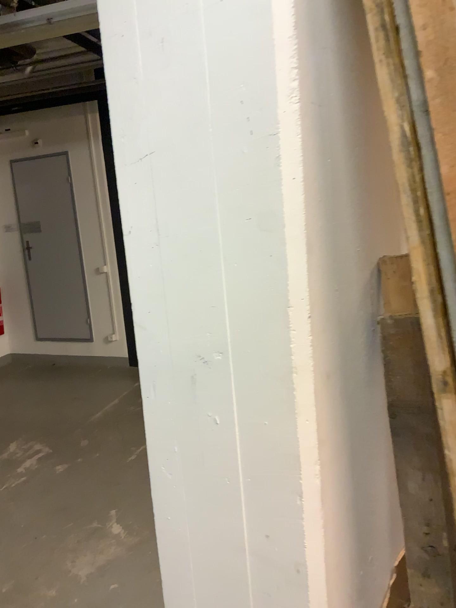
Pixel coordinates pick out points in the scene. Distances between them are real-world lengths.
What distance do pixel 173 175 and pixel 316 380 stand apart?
0.41 meters

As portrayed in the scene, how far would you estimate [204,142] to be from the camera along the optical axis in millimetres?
800

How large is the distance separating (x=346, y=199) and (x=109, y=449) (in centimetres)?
322

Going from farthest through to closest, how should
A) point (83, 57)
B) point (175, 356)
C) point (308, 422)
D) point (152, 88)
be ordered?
point (83, 57) > point (175, 356) > point (152, 88) > point (308, 422)

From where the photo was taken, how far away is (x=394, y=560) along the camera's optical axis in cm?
107

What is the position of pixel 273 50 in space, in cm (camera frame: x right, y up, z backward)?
(6, 34, -70)

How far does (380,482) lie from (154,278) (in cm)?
61

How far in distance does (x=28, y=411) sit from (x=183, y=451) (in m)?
4.00

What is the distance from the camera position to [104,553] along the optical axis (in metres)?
2.46

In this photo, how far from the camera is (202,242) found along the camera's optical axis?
2.76 feet

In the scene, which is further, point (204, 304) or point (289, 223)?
point (204, 304)

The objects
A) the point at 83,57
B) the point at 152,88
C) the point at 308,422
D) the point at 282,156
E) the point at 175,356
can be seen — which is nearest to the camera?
the point at 282,156

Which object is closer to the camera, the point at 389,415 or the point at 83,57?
the point at 389,415

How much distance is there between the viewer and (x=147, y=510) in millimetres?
2785

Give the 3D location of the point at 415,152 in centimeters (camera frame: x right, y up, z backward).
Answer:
(23, 18, -62)

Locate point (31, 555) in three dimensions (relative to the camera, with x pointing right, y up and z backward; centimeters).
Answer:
(-97, -127, -250)

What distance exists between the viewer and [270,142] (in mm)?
724

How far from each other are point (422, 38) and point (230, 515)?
0.79m

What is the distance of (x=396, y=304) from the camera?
35.9 inches

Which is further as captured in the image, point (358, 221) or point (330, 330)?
point (358, 221)

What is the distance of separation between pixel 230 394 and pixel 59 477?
2820 mm

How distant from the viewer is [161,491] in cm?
102

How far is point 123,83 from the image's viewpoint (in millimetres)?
898
